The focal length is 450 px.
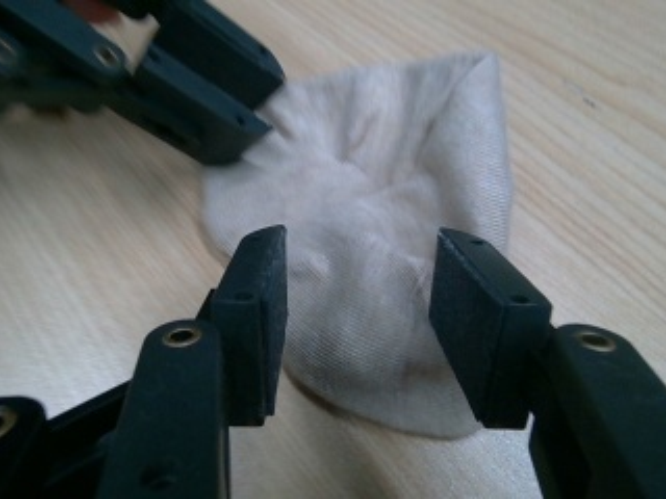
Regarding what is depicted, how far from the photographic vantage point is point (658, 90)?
0.181 m

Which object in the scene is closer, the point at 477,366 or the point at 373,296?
the point at 477,366

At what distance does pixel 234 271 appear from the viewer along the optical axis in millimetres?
79

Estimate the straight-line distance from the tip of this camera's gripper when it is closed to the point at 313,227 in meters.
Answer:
0.019

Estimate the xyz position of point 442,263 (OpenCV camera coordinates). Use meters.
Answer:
(0.022, 0.003, 0.092)

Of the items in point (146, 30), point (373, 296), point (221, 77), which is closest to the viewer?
point (373, 296)

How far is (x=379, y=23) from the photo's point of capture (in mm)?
196

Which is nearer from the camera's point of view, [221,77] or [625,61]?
[221,77]

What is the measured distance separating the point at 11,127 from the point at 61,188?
37 millimetres

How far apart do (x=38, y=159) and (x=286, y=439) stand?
0.124 meters

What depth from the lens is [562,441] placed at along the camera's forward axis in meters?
0.062

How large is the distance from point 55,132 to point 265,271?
125 mm

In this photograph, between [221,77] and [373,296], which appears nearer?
[373,296]

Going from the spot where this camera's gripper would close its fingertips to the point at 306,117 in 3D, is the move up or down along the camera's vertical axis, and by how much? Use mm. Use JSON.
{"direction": "up", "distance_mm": 51}

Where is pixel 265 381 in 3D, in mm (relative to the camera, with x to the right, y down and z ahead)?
(-11, 22, 74)

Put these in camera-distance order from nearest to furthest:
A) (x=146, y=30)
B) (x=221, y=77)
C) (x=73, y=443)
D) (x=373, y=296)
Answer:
(x=73, y=443)
(x=373, y=296)
(x=221, y=77)
(x=146, y=30)

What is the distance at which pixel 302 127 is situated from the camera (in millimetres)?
152

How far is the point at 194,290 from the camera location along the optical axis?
12.8 centimetres

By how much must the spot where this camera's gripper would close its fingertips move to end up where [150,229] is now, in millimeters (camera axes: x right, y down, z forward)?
(-63, -13, 25)

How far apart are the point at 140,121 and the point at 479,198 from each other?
93mm

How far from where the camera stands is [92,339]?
0.119m

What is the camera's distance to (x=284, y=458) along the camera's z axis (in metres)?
0.106

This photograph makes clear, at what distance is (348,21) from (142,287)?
0.471 ft

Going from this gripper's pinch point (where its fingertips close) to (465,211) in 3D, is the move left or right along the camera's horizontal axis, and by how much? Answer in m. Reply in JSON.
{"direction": "right", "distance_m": 0.025}

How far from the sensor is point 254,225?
12.6 cm

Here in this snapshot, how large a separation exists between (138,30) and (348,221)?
0.460 ft

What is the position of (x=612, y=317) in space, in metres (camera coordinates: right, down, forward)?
(0.079, 0.019, 0.128)
